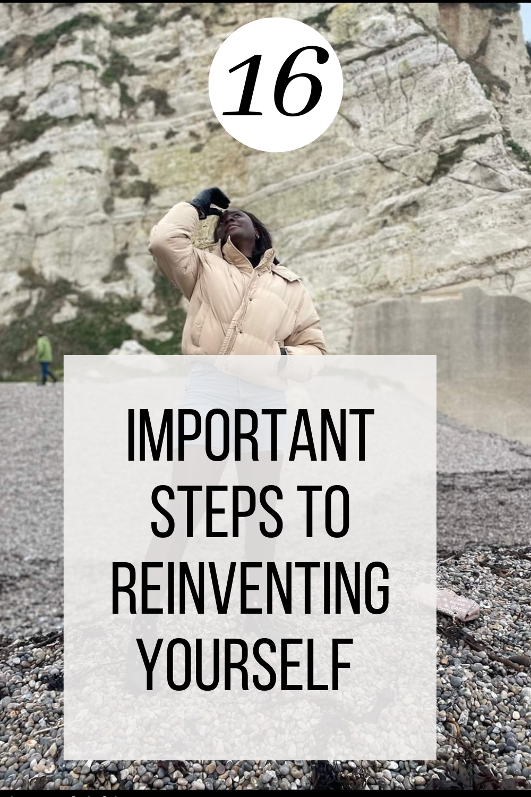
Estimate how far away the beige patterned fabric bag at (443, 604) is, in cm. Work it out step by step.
Opposite edges: (415, 589), (479, 615)
Actual span ~ 38.8 cm
Span in pixels = sqrt((479 - 415)**2 + (615 - 589)**2) = 69 px
Focal length ~ 550 px
Distance from the camera = focal length * actual span / span in pixels = 550 * 38.8 / 69 = 309.3 cm
